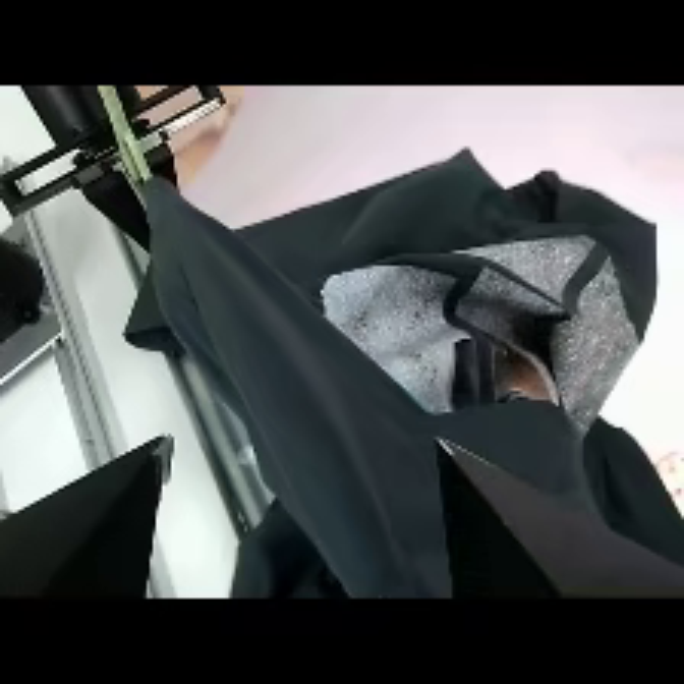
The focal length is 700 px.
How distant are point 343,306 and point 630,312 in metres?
0.188

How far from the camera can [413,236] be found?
52.9 cm

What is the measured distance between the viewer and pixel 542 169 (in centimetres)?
53.3

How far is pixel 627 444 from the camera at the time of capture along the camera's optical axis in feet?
1.422

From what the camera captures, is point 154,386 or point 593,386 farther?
point 154,386

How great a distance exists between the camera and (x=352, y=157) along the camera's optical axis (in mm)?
629

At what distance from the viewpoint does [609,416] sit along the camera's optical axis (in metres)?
0.445

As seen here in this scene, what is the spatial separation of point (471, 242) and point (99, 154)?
269 mm

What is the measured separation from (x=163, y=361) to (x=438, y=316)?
289 mm

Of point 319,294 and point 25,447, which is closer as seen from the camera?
point 319,294

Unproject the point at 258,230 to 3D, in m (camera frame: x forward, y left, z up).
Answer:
(0.632, 0.035, 0.134)

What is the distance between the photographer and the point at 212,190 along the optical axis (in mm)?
695

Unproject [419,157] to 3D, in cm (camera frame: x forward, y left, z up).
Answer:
(59.4, -10.4, 18.9)

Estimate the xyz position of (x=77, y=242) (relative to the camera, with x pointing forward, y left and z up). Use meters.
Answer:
(0.768, 0.240, 0.150)

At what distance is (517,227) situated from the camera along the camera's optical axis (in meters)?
0.505

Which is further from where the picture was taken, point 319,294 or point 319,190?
point 319,190

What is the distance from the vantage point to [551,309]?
42.6cm

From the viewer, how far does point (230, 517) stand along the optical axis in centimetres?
54.2

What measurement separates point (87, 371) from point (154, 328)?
0.278 feet
